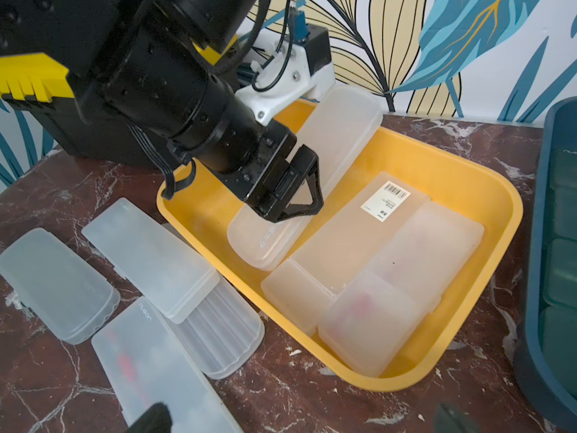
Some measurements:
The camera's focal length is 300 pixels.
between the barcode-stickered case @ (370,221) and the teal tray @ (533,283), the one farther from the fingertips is the barcode-stickered case.
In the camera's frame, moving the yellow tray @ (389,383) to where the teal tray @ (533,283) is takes 12 cm right, 6 cm up and 2 cm forward.
